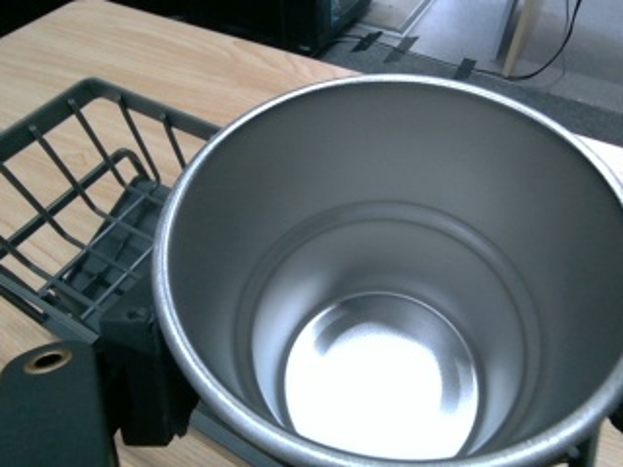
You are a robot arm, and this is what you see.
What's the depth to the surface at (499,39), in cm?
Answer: 151.2 centimeters from the camera.
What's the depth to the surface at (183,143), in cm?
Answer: 33.0 centimeters from the camera.
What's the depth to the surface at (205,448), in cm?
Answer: 19.8 centimeters from the camera.
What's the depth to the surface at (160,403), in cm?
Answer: 7.3 centimeters from the camera.
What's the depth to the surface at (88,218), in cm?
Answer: 28.8 centimeters from the camera.
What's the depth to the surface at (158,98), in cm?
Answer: 36.5 centimeters from the camera.
